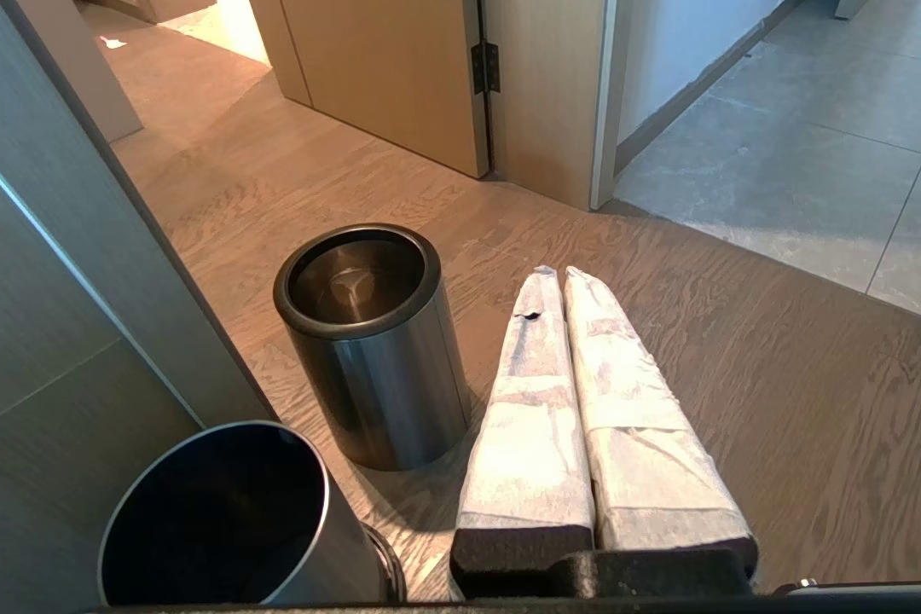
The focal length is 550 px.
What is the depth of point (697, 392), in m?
0.936
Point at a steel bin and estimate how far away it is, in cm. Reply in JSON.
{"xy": [366, 340], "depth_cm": 64.0}
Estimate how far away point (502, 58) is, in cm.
115.9
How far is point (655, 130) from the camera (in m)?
1.483
